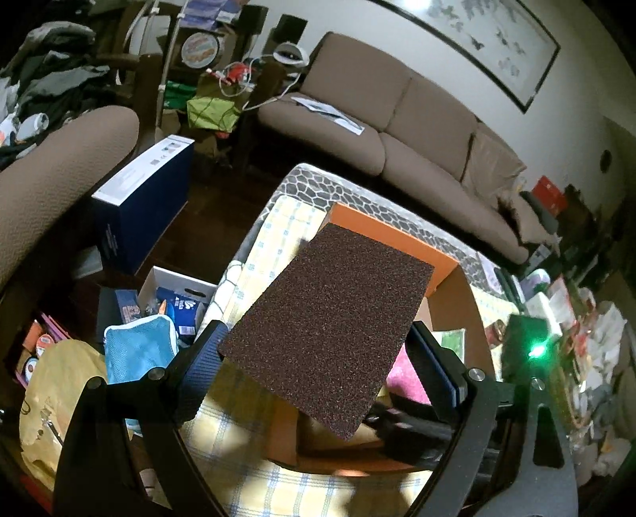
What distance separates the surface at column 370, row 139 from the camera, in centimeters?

103.5 cm

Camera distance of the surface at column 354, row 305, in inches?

4.3 in

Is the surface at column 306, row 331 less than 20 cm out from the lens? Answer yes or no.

yes

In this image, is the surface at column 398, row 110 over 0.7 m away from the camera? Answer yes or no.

yes

